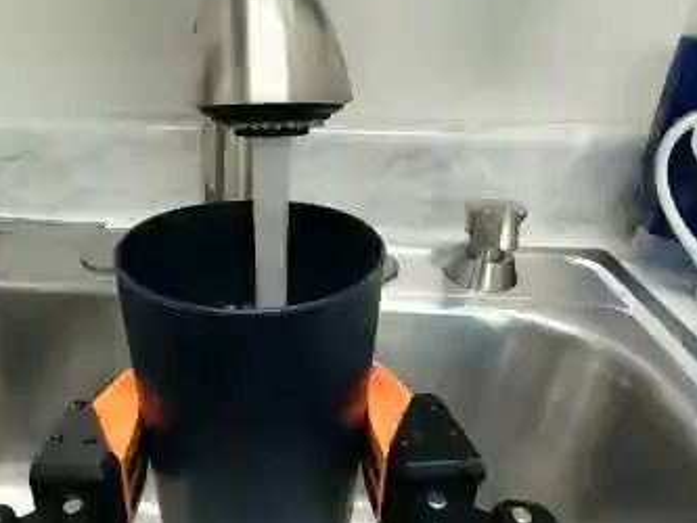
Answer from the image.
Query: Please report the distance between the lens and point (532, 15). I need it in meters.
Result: 0.44m from the camera.
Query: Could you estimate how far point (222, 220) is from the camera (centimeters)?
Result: Somewhere near 16cm.
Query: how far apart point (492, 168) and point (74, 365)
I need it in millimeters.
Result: The distance is about 395mm.
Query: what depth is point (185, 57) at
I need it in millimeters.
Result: About 433mm.
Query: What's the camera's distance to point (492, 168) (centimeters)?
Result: Roughly 47cm from the viewpoint.
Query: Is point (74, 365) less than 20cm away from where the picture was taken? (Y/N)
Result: N.
